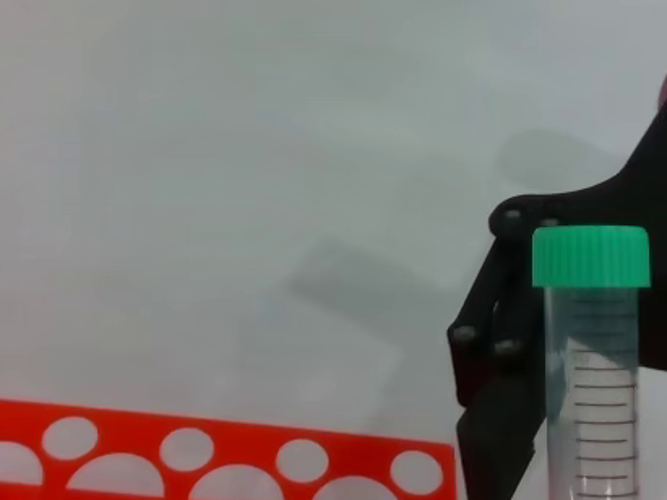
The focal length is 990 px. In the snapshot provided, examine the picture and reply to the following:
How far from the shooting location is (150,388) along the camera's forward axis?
44.9 centimetres

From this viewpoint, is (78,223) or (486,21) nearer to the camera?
(78,223)

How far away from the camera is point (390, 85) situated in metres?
0.645

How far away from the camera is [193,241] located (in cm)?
52.1

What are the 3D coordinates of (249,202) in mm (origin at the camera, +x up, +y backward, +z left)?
(27, -547, 47)

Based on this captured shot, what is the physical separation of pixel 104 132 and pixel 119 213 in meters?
0.074

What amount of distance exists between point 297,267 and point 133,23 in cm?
25.9

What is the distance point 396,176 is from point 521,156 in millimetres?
83

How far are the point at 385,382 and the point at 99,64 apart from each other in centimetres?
30.5

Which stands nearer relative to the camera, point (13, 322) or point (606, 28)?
point (13, 322)

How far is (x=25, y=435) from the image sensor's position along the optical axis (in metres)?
0.339

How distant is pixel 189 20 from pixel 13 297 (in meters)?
0.279

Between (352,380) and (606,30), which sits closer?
(352,380)

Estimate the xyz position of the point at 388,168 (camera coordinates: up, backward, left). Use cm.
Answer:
(4.8, -58.1, -3.3)

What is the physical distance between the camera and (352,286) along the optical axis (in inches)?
19.90

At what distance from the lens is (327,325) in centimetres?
48.4

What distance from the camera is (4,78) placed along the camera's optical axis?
61.3cm

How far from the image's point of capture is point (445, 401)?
0.457 metres

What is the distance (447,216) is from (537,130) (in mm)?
110

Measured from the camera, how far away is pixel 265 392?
0.452 m

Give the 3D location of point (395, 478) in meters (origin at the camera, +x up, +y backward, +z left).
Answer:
(-0.081, -0.355, -0.022)
